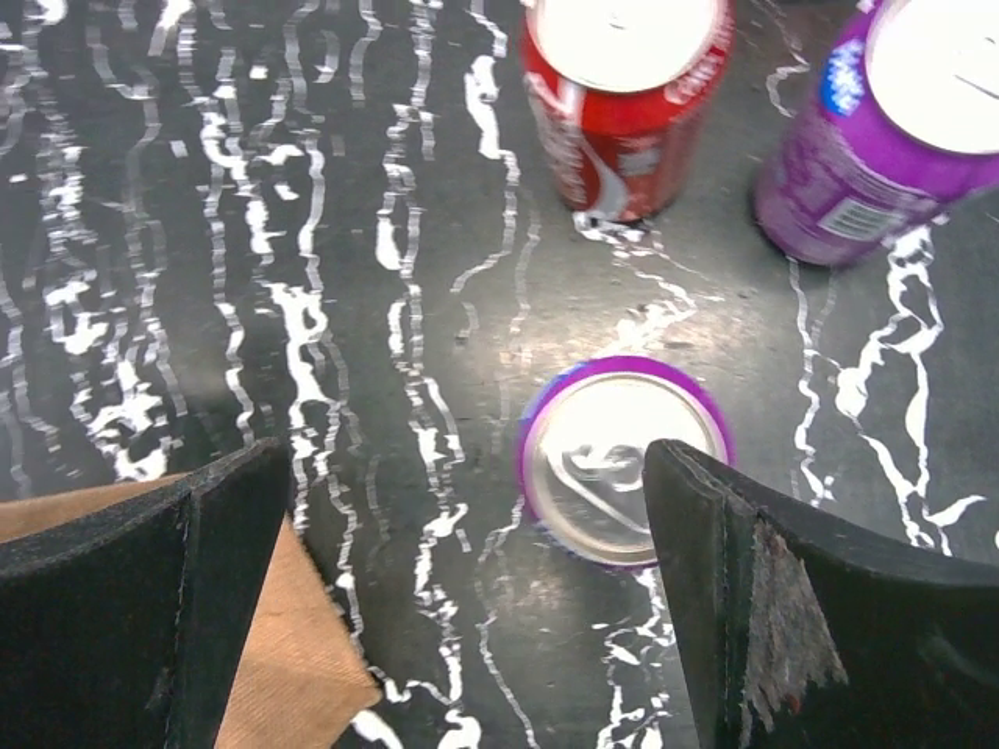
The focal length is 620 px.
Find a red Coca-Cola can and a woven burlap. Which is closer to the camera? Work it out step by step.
Red Coca-Cola can: at (622, 74), depth ~ 17.5 cm
Woven burlap: at (303, 682), depth ~ 26.3 cm
Depths: 17.5 < 26.3
Answer: red Coca-Cola can
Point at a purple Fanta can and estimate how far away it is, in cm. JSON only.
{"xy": [893, 141], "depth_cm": 16.6}
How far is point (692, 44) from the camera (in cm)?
17.2
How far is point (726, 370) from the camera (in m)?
0.275
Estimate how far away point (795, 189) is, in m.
0.220
